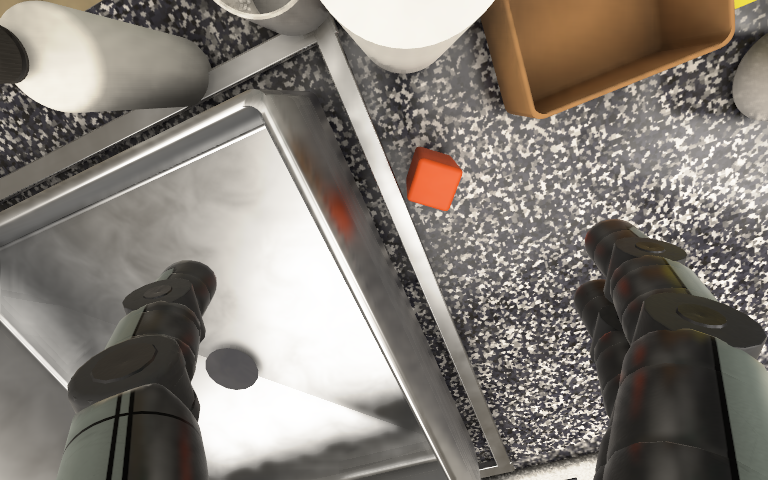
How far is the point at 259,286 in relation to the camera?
0.41m

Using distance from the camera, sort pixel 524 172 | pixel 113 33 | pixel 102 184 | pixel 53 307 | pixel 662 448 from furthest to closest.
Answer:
pixel 53 307 > pixel 524 172 > pixel 102 184 > pixel 113 33 > pixel 662 448

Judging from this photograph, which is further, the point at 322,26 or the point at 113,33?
the point at 322,26

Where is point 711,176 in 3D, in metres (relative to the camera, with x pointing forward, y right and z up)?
(0.348, 0.326, 0.063)

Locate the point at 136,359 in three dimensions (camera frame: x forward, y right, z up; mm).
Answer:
(76, -54, -26)

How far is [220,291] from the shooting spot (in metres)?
0.41

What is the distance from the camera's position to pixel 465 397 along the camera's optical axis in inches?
18.62

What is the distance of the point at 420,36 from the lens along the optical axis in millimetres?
148

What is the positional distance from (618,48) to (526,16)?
0.09 m

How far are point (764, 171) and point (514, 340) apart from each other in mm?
300

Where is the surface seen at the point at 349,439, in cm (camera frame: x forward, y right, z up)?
(50.0, -4.9, -28.5)

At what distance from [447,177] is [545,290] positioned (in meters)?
0.21

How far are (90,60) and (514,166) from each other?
338 mm

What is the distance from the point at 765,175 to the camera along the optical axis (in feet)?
1.13

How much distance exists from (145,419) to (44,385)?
0.59 metres

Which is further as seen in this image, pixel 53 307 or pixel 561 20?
pixel 53 307

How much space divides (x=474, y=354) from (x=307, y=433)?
26.5 cm

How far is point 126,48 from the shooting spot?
22.7 centimetres

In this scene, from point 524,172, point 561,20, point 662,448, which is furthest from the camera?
point 524,172

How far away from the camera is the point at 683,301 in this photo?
0.229 ft

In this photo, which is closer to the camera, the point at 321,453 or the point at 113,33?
the point at 113,33

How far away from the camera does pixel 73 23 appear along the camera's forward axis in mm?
197

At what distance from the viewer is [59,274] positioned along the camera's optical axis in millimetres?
415
